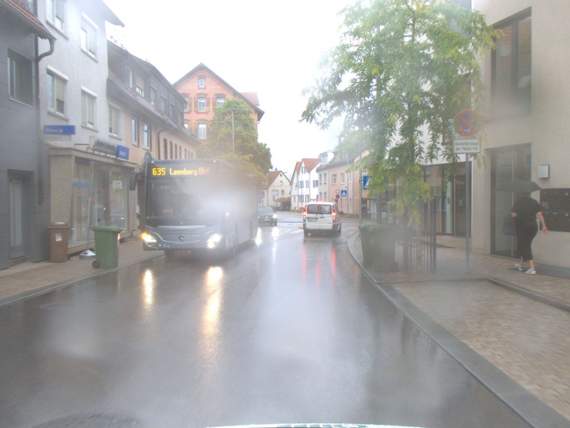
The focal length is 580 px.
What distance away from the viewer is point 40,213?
16208 mm

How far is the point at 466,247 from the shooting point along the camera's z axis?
17.6 meters

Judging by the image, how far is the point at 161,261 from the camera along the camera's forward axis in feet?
57.6

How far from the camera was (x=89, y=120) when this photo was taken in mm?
21658

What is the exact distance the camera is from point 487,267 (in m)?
12.9

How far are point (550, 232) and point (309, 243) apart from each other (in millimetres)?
18705

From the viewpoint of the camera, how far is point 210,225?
1722 centimetres

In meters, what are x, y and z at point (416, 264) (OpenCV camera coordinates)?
(3.00, 1.08, 13.04)

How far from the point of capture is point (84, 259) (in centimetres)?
1736

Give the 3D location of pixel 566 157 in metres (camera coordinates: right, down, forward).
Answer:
(6.27, -1.20, 12.75)

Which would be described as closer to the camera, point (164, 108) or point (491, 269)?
point (491, 269)

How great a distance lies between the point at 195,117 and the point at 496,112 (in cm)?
5606

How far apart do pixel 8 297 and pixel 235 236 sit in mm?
9737

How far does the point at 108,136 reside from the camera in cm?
2382

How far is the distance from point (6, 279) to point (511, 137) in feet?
40.7

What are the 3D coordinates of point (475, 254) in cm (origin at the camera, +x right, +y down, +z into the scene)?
(512, 104, 1538)

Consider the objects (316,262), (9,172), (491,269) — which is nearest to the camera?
(491,269)

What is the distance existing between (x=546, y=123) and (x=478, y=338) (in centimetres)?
826

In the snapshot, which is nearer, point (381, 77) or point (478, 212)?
point (381, 77)

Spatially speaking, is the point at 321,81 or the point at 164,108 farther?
the point at 164,108

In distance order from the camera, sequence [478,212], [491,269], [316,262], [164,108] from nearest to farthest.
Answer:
[491,269], [478,212], [316,262], [164,108]

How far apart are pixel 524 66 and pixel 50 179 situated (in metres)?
13.1

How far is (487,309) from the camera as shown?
8.78m
